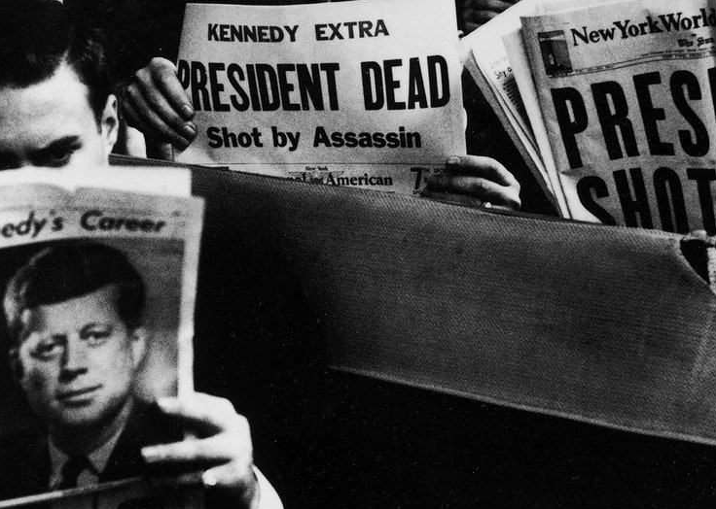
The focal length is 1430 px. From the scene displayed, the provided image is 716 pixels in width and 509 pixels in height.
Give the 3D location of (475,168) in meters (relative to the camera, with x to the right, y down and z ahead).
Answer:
(0.15, -0.11, 1.85)

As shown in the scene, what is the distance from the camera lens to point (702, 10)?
159cm

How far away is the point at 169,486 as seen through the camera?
1333mm

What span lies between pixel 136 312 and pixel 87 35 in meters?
0.79

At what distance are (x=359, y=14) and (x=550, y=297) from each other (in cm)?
63

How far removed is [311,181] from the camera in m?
1.92

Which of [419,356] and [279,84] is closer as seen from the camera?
[419,356]

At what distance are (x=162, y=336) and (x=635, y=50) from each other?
2.21 ft

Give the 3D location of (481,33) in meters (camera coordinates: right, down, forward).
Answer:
(0.16, -0.29, 1.88)

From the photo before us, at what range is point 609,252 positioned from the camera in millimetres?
1471

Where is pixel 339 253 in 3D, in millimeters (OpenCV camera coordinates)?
(-22, -2, 1661)

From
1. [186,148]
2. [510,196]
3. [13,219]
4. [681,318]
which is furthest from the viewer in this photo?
[186,148]

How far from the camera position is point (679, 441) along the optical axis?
142cm

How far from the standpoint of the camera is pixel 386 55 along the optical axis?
1.96 meters

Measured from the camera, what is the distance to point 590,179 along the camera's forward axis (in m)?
1.69

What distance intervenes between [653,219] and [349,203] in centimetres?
36

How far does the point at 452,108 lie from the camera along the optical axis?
1942 millimetres

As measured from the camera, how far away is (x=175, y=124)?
2.12m

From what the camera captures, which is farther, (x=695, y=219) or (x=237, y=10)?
(x=237, y=10)

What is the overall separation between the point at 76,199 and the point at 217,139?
0.89 m

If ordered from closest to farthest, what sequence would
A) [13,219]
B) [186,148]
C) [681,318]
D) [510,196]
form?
[13,219] < [681,318] < [510,196] < [186,148]

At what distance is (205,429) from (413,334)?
351 mm

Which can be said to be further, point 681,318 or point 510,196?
point 510,196
